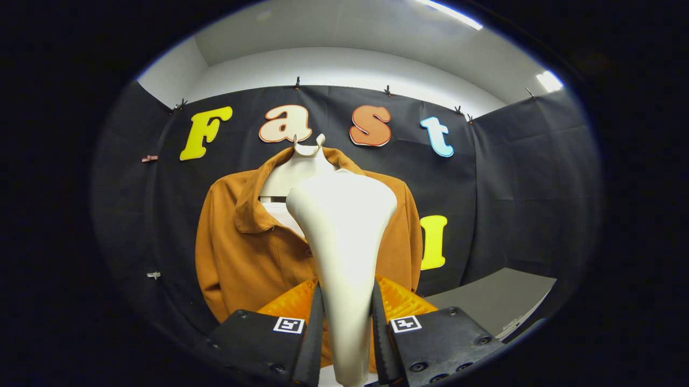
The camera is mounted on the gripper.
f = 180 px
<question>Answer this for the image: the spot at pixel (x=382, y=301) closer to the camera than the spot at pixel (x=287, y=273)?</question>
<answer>Yes</answer>
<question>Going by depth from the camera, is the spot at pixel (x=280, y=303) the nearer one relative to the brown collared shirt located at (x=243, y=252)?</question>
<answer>Yes</answer>
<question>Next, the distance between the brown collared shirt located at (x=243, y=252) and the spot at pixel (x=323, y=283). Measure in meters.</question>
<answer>~0.19 m</answer>
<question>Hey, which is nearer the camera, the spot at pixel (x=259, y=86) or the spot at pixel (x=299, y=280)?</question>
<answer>The spot at pixel (x=299, y=280)</answer>
